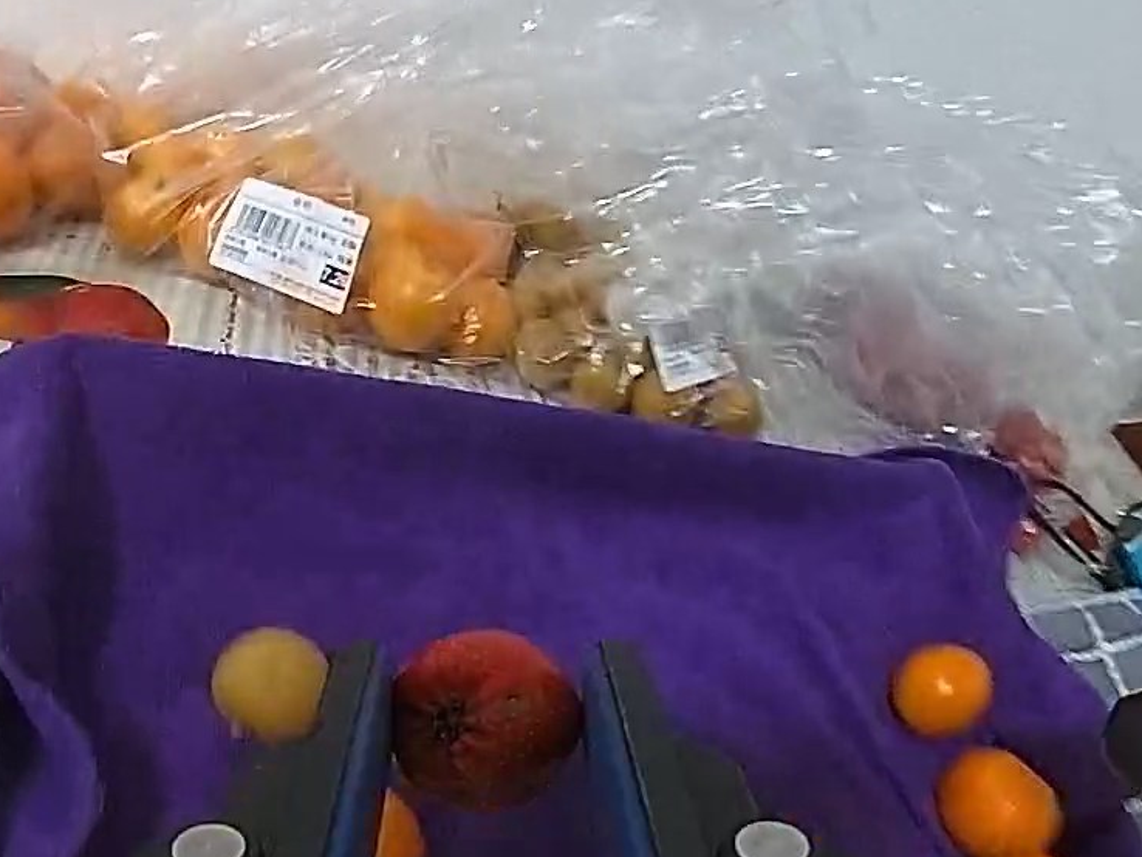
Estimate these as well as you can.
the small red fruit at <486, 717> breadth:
2 centimetres
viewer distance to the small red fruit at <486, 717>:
11 centimetres
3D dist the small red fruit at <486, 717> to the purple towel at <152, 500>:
17 centimetres
